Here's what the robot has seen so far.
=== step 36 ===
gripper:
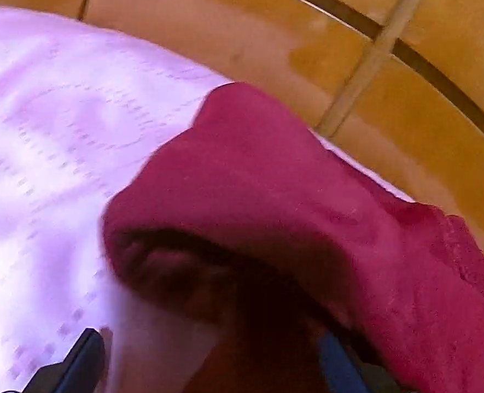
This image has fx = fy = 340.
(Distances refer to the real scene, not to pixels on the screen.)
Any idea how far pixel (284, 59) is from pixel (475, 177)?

30 cm

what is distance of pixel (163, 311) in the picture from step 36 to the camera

13 cm

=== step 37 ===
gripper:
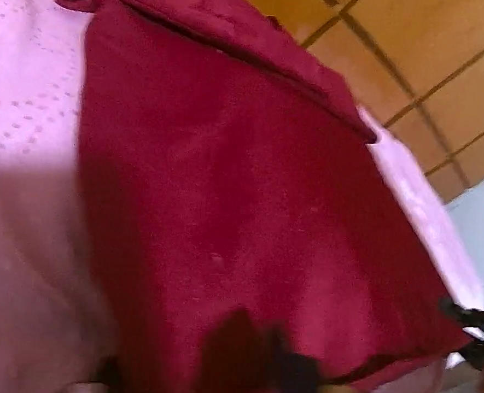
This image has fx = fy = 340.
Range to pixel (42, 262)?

10 cm

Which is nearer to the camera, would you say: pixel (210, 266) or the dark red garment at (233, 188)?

pixel (210, 266)

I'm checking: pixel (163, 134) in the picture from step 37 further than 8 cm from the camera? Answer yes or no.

yes

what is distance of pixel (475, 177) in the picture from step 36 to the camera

38 cm

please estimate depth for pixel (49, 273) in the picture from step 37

10 cm

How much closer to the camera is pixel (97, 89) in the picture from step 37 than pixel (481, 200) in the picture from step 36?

22 cm

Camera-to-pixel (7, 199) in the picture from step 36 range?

13 cm

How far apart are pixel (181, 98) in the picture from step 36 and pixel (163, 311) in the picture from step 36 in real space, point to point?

21 cm

